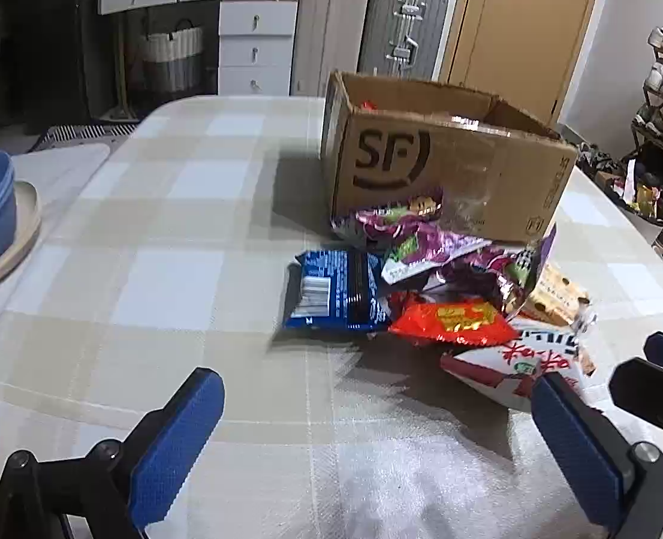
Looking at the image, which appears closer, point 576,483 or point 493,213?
point 576,483

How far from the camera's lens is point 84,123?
1731mm

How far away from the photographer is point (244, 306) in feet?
0.924

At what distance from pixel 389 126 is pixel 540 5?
2.818 m

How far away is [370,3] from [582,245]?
5.819 feet

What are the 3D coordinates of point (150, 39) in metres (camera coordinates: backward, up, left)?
(-1.573, 1.246, 1.050)

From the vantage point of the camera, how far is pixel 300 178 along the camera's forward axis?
435 mm

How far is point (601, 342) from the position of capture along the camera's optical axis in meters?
0.265

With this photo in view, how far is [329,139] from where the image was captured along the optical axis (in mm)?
377

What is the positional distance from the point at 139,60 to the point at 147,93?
0.240m

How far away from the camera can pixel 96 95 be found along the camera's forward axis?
170.7 cm

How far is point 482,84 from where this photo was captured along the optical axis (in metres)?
2.355

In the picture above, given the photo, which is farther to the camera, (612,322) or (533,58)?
(533,58)

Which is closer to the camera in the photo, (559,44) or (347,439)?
(347,439)

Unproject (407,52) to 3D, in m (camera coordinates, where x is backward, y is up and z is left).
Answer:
(-1.651, 1.129, -0.363)

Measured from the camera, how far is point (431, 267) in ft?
0.897

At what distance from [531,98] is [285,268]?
9.788ft

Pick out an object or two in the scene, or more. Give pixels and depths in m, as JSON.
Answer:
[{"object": "cardboard box", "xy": [448, 171], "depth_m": 0.304}, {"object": "checked tabletop", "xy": [160, 273], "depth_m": 0.300}, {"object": "small orange-red packet", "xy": [451, 321], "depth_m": 0.214}, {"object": "blue packet", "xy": [334, 294], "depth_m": 0.258}]
